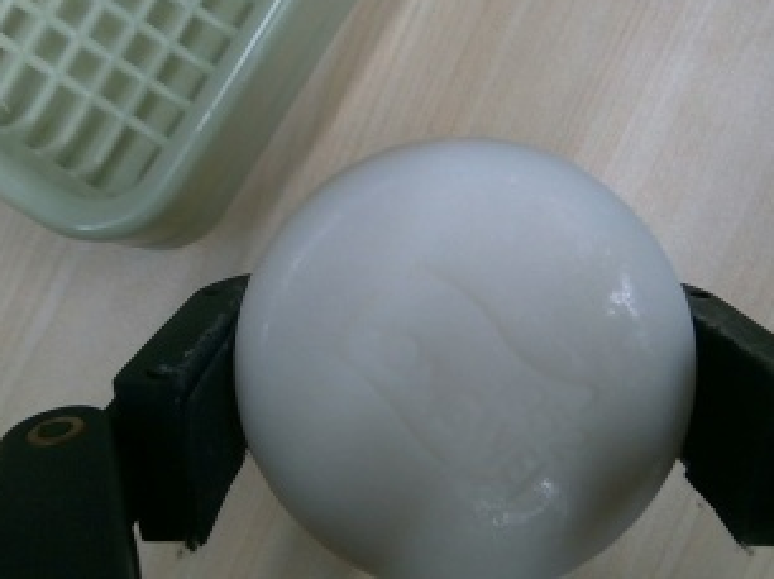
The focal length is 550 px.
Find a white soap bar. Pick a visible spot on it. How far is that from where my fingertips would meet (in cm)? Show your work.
Where the fingertips would meet: pixel (446, 312), depth ≈ 11.4 cm
White soap bar: pixel (464, 340), depth ≈ 7.1 cm
Ahead = object depth − fingertip depth = 7.1 − 11.4 = -4.3 cm
Right of the fingertips ≈ -0.1 cm
Down from the fingertips ≈ 0.1 cm
Total distance = √(ahead² + right² + down²) = √((-4.3)² + (-0.1)² + 0.1²) = 4.3 cm
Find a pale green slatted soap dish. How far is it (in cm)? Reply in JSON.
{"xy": [92, 87], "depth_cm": 12.9}
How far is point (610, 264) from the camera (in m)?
0.07
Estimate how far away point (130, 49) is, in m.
0.13
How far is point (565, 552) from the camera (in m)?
0.07
